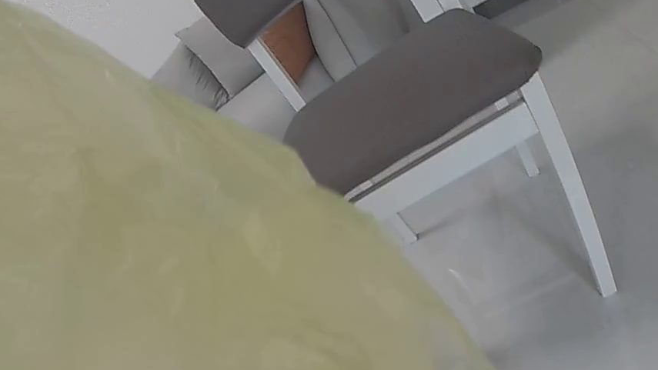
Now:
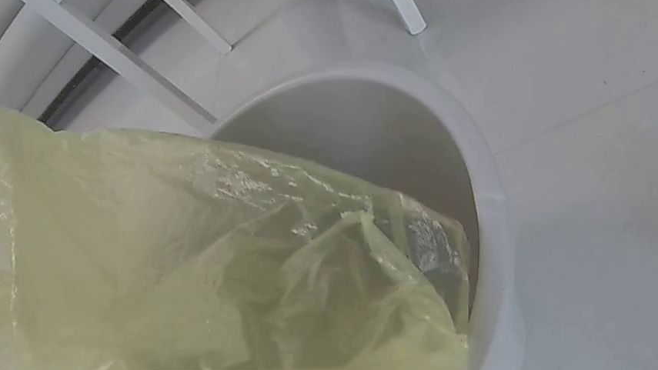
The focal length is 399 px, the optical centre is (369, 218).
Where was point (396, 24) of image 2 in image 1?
[587, 278]
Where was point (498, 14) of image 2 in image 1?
out of view
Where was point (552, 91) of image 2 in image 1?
out of view
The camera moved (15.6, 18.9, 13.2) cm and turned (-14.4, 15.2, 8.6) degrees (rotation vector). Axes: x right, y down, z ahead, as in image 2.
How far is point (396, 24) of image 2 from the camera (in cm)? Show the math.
Same point in image 1: (587, 278)
Lens distortion: too large to triangulate
Estimated depth: about 58.7 cm
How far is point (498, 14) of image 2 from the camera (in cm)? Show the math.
Same point in image 1: out of view, so can't triangulate
Estimated depth: about 49.3 cm
